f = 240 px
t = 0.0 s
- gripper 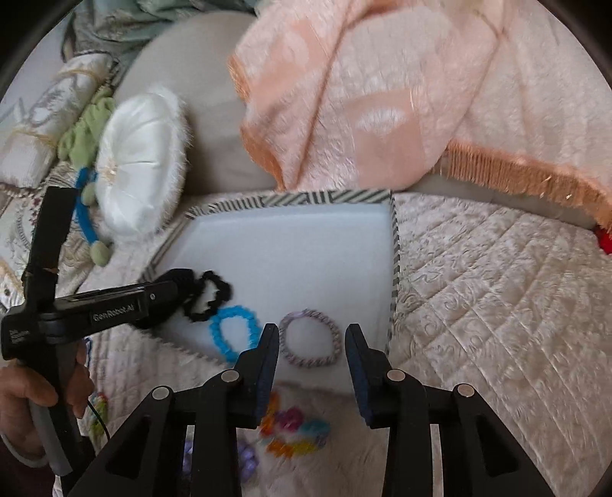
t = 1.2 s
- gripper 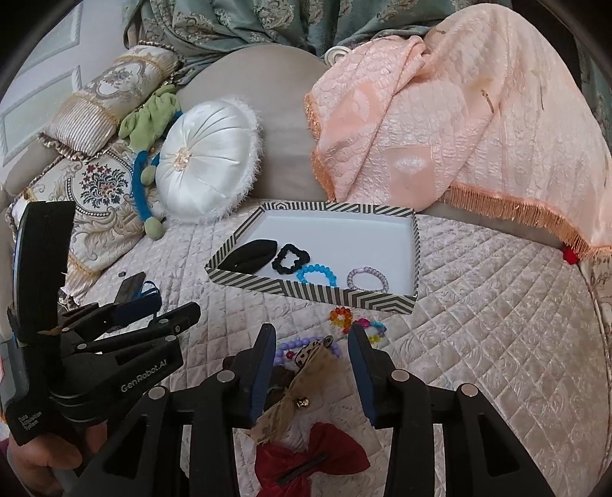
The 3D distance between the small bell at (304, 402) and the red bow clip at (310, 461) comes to 64 mm.
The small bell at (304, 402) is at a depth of 209 mm.
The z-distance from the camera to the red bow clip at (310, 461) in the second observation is 154 mm.
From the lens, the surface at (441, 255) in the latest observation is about 362 mm away.
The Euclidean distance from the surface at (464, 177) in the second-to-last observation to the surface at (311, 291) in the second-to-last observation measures 252 mm.
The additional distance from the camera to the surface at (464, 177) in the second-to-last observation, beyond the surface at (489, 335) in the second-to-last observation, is 88 mm.
